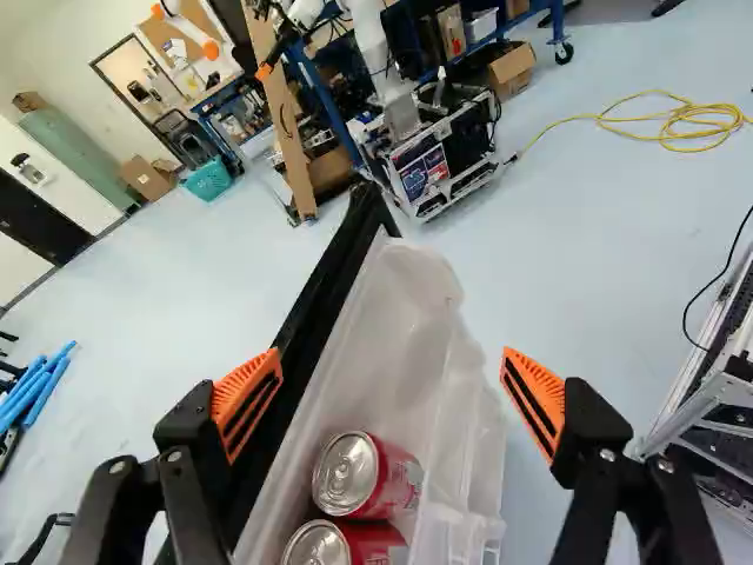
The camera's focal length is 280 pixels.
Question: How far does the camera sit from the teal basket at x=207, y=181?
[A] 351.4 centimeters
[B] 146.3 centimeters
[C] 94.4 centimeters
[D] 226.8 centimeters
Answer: A

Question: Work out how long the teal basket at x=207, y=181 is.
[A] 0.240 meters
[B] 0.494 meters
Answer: B

